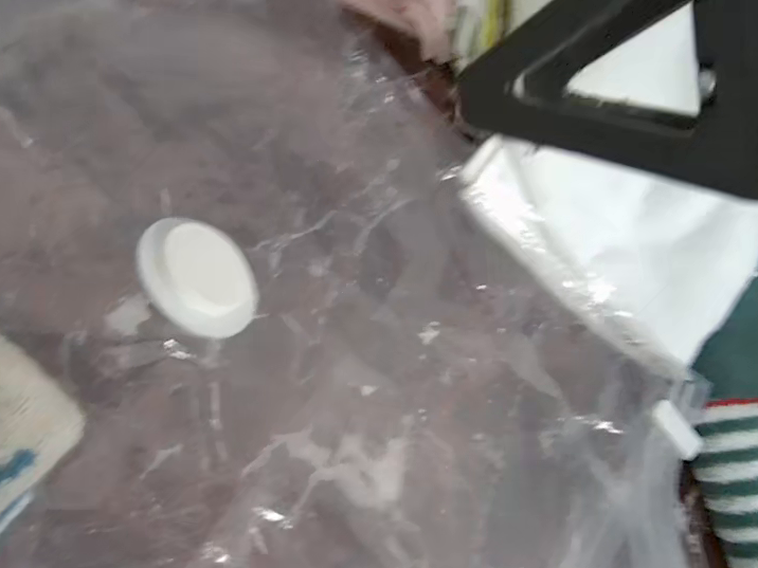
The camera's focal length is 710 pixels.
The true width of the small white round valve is 5.8 cm.
